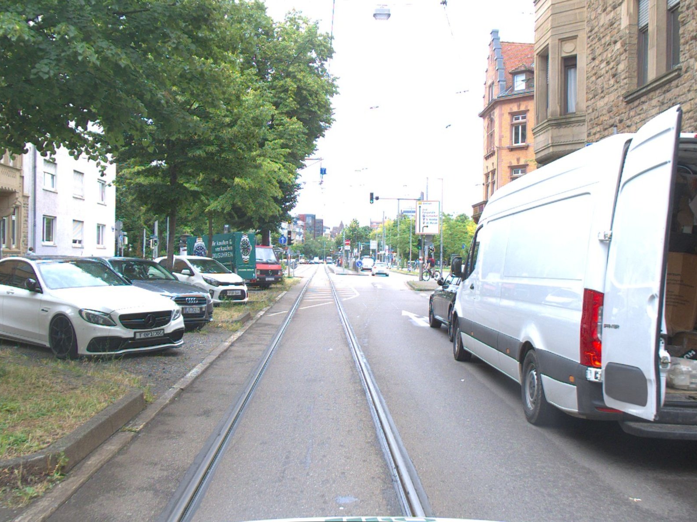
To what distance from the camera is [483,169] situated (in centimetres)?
5704

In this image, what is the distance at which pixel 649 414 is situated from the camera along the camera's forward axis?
466 cm

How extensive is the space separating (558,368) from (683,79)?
390 inches

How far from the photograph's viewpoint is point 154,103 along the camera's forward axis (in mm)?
8538

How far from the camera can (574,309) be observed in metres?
5.88

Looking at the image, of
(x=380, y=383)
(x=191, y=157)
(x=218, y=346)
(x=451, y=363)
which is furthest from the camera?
(x=191, y=157)

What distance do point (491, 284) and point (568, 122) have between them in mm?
11514

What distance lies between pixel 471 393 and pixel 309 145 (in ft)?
91.8

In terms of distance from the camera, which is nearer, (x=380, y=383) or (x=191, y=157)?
(x=380, y=383)

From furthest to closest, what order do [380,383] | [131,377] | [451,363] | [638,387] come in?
[451,363]
[380,383]
[131,377]
[638,387]

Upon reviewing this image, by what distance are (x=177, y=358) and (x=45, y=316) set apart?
2034 millimetres

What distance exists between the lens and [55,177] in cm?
3966

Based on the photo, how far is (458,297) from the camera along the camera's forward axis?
1116 centimetres

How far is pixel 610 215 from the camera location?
5470mm

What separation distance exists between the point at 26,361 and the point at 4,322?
270 centimetres

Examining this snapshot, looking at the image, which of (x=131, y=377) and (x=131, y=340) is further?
(x=131, y=340)

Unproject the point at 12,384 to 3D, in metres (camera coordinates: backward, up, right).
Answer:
(-7.04, -1.18, -3.37)

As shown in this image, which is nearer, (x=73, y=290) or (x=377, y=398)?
(x=377, y=398)

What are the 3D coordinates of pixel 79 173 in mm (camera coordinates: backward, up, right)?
(-43511, 5199, -16662)

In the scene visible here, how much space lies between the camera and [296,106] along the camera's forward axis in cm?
3125

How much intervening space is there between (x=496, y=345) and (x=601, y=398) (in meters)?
3.02

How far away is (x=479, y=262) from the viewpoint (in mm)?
9833

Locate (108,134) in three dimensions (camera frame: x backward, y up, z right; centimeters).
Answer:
(-902, 155, -309)
